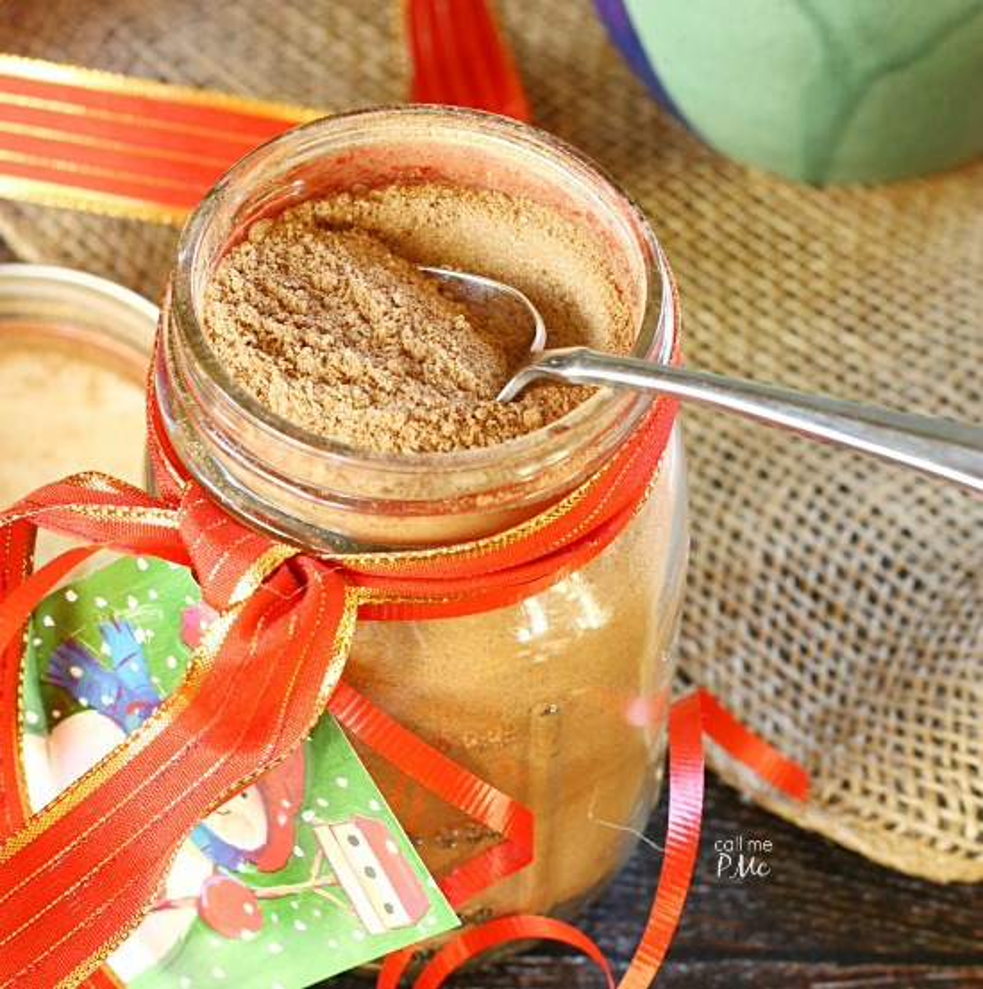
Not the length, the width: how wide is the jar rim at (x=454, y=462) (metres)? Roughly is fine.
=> Approx. 0.08 metres.
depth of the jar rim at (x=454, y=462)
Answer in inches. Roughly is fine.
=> Approx. 14 inches.
